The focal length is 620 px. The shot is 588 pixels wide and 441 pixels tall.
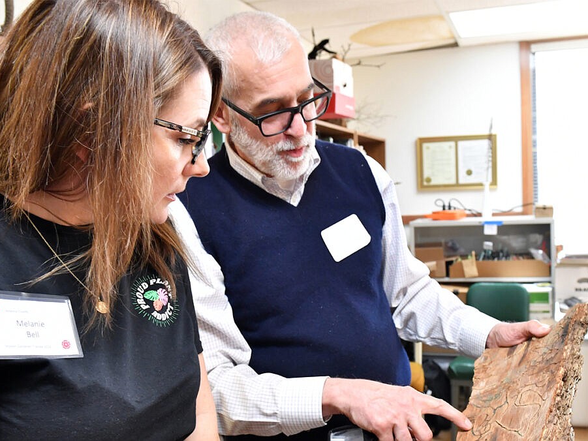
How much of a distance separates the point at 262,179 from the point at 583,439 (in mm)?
2826

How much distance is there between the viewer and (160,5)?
97cm

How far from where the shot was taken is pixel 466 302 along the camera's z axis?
155 inches

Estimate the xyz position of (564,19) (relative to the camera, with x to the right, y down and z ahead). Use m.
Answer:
(2.11, -1.57, 4.84)

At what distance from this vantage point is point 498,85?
5605mm

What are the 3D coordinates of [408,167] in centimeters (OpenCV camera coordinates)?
(108, -49, 584)

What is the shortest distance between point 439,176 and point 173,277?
4.94 meters

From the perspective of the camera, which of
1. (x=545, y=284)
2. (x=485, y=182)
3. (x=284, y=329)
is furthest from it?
(x=485, y=182)

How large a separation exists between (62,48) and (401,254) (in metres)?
1.07

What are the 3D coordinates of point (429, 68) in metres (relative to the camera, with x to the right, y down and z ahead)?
(1.26, -1.41, 5.75)

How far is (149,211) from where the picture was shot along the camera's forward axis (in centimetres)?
95

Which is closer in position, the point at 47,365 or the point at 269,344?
the point at 47,365

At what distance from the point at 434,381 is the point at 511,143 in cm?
255

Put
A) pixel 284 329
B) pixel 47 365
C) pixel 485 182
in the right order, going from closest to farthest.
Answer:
pixel 47 365
pixel 284 329
pixel 485 182

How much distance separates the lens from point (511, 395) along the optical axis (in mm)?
1091

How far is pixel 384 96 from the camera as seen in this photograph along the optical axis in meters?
5.90

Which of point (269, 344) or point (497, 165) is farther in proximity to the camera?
point (497, 165)

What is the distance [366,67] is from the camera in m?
5.95

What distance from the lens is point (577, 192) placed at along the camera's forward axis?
547cm

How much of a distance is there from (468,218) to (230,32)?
3.50 meters

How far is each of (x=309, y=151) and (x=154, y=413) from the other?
799 mm

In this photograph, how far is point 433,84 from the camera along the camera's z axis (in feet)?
18.9

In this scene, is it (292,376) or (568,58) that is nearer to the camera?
(292,376)
